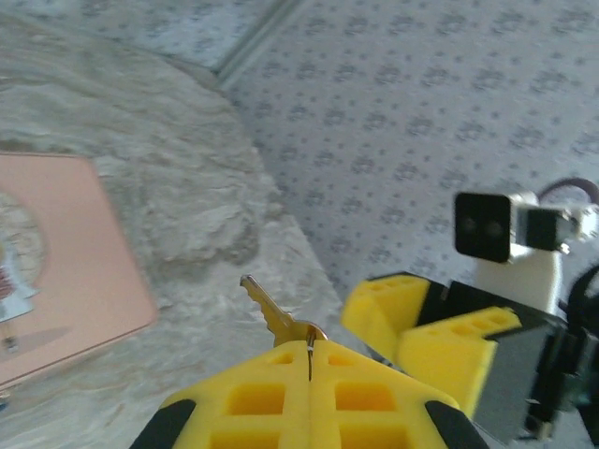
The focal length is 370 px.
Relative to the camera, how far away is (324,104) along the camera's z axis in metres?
0.76

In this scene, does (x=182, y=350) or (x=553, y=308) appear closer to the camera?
(x=553, y=308)

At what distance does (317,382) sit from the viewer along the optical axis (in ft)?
0.23

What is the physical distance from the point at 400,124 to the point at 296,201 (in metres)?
0.27

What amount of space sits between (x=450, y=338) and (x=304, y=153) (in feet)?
2.21

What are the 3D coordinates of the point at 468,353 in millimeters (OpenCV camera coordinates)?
(68, 53, 151)

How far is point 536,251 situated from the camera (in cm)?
20.7

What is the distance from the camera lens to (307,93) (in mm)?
770

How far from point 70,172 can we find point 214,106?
0.45 metres

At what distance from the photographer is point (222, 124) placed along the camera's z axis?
727 mm

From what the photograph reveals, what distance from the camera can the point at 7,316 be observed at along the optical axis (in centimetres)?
24.6

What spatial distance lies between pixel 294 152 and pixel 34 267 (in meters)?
0.59

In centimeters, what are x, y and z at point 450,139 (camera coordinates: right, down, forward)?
(26.0, -15.2, 65.0)

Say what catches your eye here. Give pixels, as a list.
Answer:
- brass key [269,311]

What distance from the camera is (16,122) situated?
408mm

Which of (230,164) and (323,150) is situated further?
(323,150)

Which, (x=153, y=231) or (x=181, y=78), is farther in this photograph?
(x=181, y=78)

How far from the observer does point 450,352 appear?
0.502 ft
